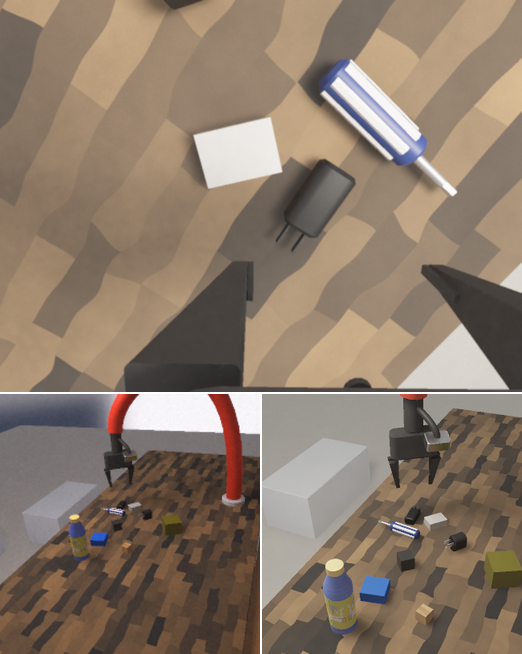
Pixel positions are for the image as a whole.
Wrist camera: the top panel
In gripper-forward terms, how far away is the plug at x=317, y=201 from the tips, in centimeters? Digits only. 7.4
